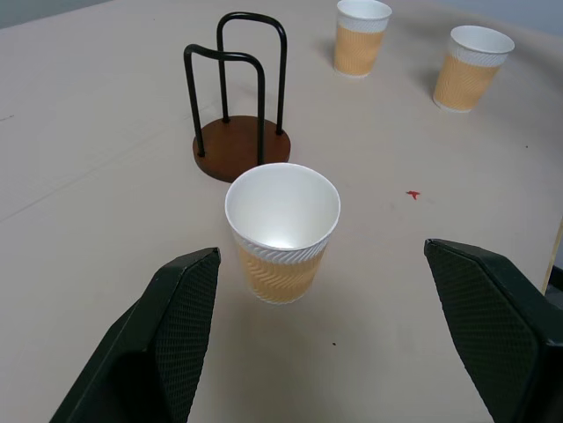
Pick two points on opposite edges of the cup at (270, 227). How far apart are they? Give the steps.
True size ~ 6.4 cm
Endpoints: (225, 208), (324, 250)
Apparent size = sqrt((324 - 225)**2 + (250 - 208)**2) = 108 px
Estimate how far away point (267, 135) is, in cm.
36.5
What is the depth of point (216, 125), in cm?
37.0
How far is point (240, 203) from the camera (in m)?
0.22
